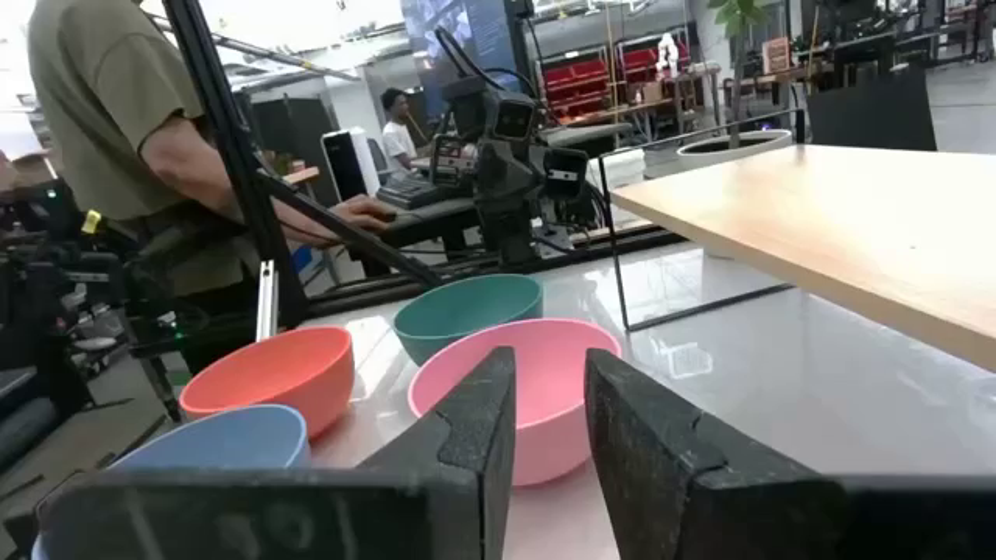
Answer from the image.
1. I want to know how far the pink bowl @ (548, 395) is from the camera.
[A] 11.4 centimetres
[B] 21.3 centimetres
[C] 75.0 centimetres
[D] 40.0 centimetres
D
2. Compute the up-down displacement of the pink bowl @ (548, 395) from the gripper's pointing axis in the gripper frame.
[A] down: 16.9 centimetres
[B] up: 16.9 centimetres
A
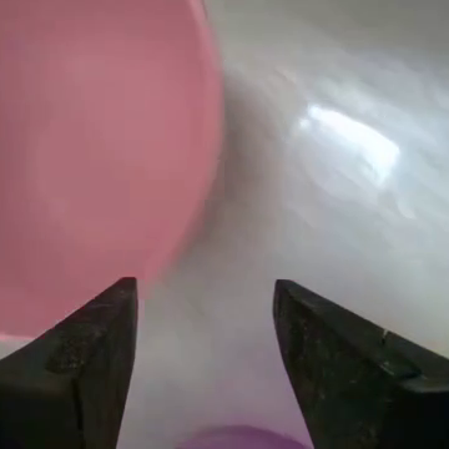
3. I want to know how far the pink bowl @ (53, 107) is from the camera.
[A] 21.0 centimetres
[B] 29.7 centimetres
A
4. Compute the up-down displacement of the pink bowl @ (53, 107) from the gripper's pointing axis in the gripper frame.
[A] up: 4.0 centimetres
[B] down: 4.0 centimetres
A
